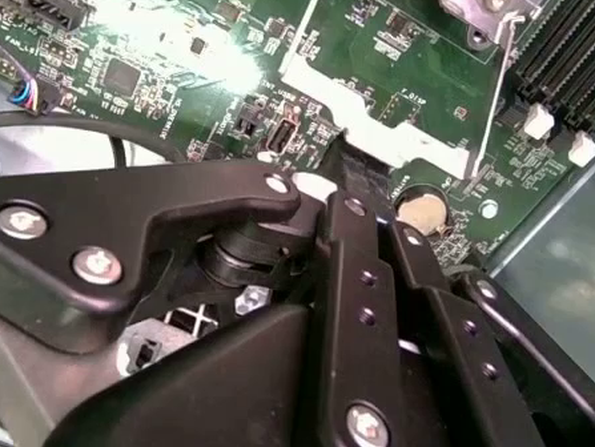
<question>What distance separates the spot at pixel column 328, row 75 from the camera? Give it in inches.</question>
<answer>7.2 inches</answer>
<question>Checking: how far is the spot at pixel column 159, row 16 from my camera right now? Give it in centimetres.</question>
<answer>17.5 centimetres</answer>
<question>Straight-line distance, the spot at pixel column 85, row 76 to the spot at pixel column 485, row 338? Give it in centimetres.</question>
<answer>16.0 centimetres</answer>
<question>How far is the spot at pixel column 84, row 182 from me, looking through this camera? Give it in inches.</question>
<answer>3.4 inches</answer>
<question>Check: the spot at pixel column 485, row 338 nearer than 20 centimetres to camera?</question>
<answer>yep</answer>
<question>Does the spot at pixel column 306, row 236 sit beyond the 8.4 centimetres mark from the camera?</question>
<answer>yep</answer>
